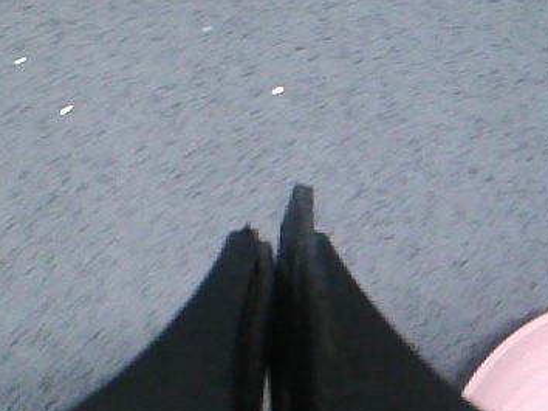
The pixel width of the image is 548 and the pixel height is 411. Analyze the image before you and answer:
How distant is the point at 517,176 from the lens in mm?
363

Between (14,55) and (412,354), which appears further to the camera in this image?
(14,55)

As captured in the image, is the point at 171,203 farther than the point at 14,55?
No

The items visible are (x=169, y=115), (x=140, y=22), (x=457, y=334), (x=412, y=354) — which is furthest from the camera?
(x=140, y=22)

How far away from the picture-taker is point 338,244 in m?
0.341

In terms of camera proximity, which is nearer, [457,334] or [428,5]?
[457,334]

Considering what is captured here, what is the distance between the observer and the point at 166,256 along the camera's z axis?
0.334 meters

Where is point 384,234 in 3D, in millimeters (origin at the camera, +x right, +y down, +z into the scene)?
(50, 13, 344)

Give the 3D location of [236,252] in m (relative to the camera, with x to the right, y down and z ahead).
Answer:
(-0.006, 0.007, 0.114)

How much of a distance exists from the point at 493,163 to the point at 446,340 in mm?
93

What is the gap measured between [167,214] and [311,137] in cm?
7.9

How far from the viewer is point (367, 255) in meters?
0.339

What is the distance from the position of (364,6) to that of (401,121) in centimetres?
7.7

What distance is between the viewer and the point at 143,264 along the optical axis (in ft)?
1.089

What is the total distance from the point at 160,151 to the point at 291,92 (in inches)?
2.86

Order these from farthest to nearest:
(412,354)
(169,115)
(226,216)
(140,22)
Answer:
1. (140,22)
2. (169,115)
3. (226,216)
4. (412,354)

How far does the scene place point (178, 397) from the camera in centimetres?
7.4

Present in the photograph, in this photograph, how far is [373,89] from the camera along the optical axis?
382 millimetres

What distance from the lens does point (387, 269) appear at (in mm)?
336

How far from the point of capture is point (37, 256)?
330mm

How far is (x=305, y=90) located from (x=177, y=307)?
12.7cm

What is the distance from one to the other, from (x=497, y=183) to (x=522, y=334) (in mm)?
88

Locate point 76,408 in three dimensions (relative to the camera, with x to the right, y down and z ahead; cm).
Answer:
(-1.8, 1.8, 7.2)
